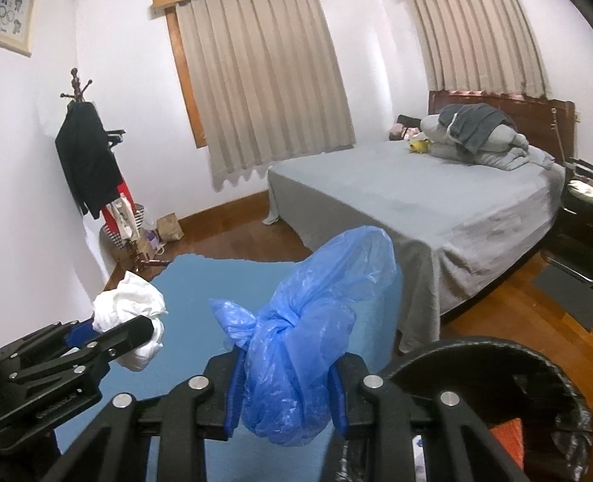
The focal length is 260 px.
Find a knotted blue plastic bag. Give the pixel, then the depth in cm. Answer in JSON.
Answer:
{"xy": [306, 341], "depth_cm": 9.4}

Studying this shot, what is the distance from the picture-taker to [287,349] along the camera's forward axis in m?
0.10

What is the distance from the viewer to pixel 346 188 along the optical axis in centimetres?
119.9

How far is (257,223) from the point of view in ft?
7.69

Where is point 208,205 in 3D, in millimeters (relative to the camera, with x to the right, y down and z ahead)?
(-895, -371, 2541)

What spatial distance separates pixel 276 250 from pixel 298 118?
1.50 meters

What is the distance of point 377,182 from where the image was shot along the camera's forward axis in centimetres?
119.2

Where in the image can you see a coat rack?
(75, 85)

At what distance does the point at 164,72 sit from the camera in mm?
1866

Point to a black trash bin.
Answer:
[538,367]

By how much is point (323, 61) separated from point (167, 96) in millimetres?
1625

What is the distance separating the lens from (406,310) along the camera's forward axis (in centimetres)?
79.8

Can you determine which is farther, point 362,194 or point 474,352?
point 362,194

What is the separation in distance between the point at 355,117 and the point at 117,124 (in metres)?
2.55

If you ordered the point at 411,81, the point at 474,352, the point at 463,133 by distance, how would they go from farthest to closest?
the point at 411,81, the point at 463,133, the point at 474,352

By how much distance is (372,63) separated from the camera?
2.55 metres

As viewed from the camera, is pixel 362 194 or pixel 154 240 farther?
pixel 154 240

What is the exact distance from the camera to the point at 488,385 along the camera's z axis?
257 millimetres

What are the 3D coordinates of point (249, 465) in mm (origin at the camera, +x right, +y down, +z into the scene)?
(-50, 250, 206)

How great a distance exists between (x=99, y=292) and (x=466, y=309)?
2.15m
